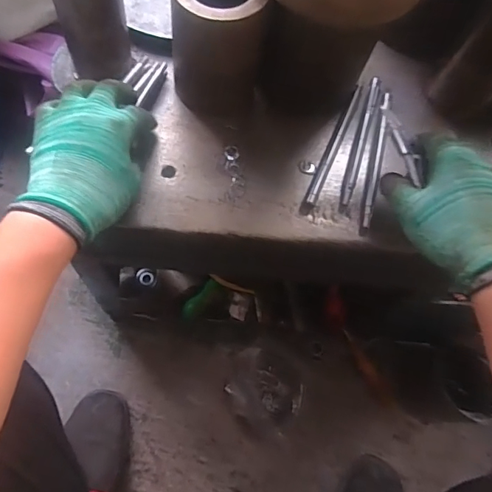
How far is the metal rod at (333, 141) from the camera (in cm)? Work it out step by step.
Edge pixels: (360, 84), (306, 209)
Real size ≈ 14.3 cm
Size in pixels = √((360 - 306)² + (209 - 84)²) = 136 px
Focal length ≈ 470 px
Distance from the camera = focal length × real size / size in pixels = 470 × 14.3 / 136 = 49.4 cm
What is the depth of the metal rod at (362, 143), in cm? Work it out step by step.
Edge pixels: (376, 77), (341, 209)
Real size ≈ 14.5 cm
Size in pixels = √((376 - 341)² + (209 - 77)²) = 137 px
Distance from the camera = focal length × real size / size in pixels = 470 × 14.5 / 137 = 49.7 cm
